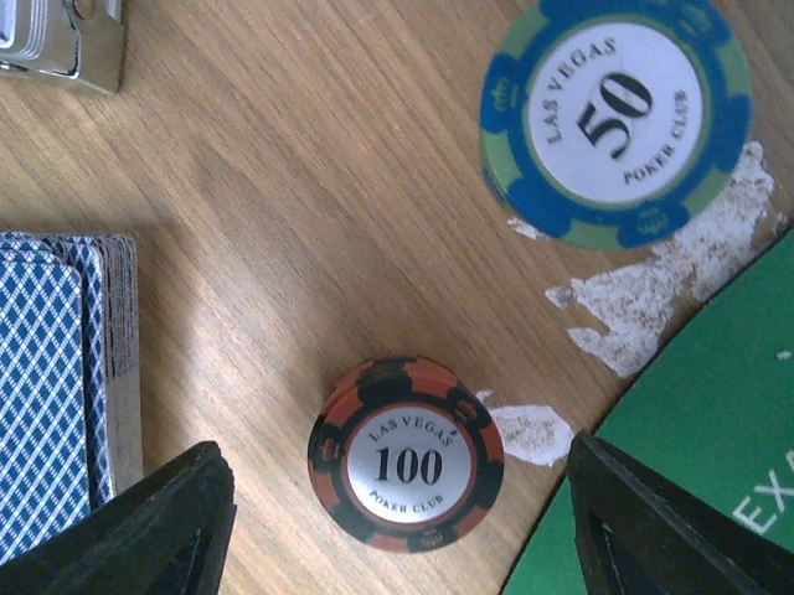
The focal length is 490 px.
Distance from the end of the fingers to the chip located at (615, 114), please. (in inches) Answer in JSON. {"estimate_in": 2.8}
